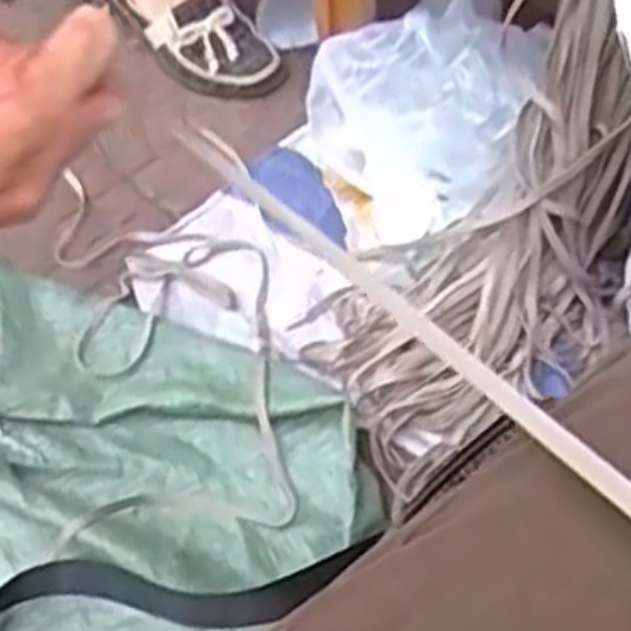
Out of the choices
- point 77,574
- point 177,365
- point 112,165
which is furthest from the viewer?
point 112,165

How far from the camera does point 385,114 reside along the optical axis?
919mm

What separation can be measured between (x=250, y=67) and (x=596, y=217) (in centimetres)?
40.9

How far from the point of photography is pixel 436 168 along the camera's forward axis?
91.6 centimetres

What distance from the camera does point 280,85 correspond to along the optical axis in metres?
1.114

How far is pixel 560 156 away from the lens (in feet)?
2.670

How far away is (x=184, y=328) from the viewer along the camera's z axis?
926 millimetres

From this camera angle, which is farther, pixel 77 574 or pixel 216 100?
pixel 216 100

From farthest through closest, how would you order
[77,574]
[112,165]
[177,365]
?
[112,165]
[177,365]
[77,574]

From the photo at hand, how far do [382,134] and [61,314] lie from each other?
30.2 centimetres

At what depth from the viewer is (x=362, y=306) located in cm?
90.4

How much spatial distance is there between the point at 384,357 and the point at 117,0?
0.496m

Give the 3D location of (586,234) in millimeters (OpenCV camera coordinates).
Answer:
(213, -64, 867)

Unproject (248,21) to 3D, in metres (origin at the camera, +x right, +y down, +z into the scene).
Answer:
(-0.064, -0.287, 1.113)

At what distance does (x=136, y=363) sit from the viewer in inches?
35.99

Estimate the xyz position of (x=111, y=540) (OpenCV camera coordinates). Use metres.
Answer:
(-0.144, 0.159, 0.795)

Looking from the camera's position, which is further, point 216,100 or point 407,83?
point 216,100

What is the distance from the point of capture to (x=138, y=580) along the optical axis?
0.813m

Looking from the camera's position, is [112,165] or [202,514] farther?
[112,165]

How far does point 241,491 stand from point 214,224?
27.0cm

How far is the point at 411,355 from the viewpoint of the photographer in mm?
870

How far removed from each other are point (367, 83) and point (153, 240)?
23.2cm

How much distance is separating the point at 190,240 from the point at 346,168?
0.152m
